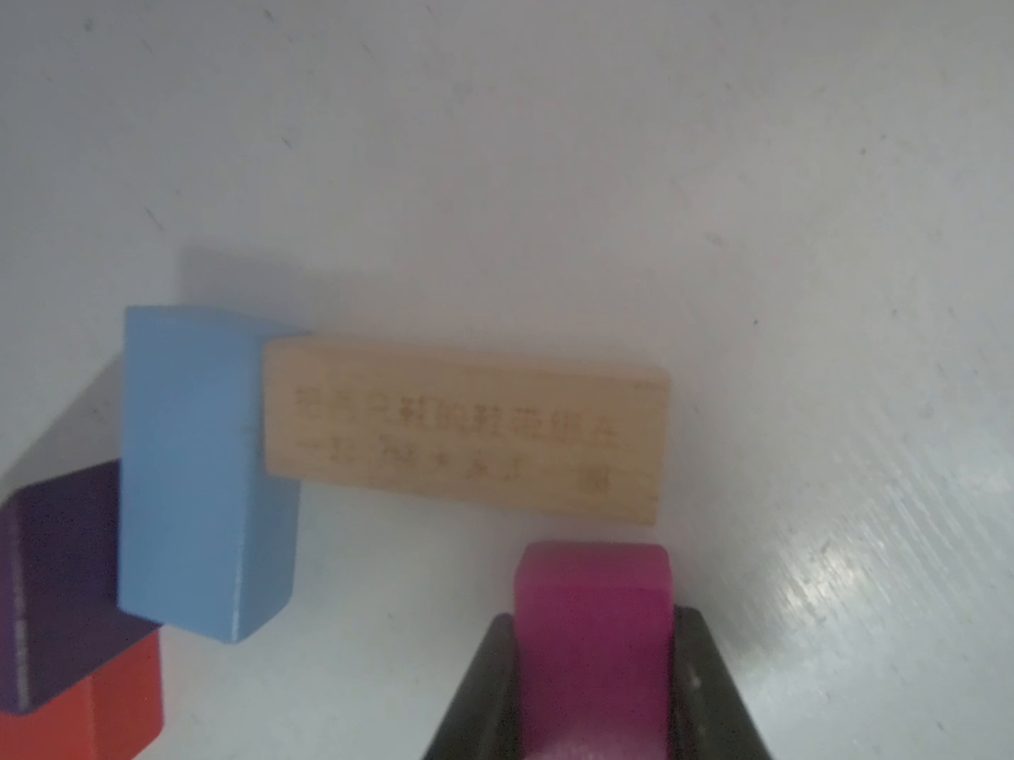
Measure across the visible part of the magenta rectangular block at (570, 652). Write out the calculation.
Physical size ≈ 2.5 cm
Edge pixels: (517, 651), (670, 655)
Size in pixels = √((670 − 517)² + (655 − 651)²) = 153 px
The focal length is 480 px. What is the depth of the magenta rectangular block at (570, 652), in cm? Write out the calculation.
Depth = focal length × physical size ÷ size in pixels = 480 × 2.5 ÷ 153 = 7.8 cm
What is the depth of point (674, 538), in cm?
9.2
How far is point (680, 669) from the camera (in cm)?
7.6
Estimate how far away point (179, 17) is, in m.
0.09
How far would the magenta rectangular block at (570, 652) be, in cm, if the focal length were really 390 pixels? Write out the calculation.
Depth = focal length × physical size ÷ size in pixels = 390 × 2.5 ÷ 153 = 6.4 cm
